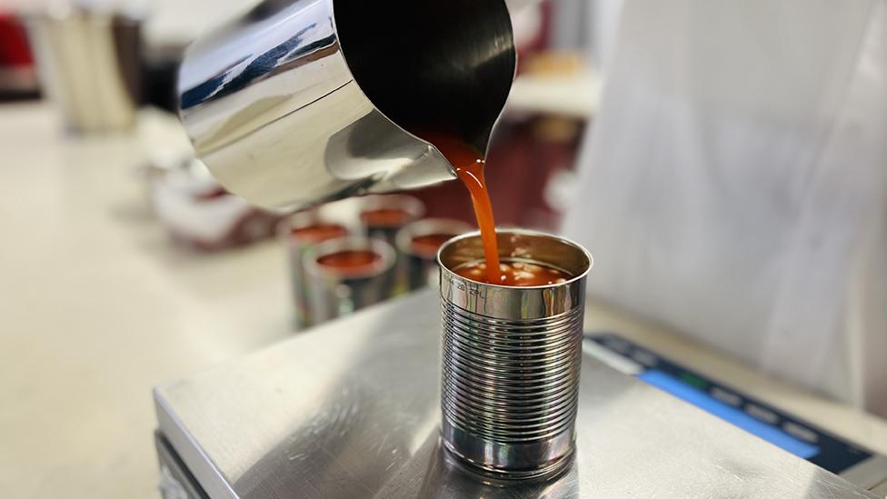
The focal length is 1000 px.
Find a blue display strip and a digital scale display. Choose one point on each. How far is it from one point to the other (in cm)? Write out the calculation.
Blue display strip: pixel (728, 413), depth ≈ 47.9 cm
Digital scale display: pixel (735, 405), depth ≈ 48.6 cm
Offset across the image ≈ 0.6 cm
Depth offset = 48.6 − 47.9 = 0.7 cm
Straight-line distance = √(offset across the image² + depth offset²) = √(0.6² + 0.7²) = 0.9 cm
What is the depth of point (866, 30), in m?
0.478
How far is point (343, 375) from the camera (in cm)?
45.9
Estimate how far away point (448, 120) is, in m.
0.424
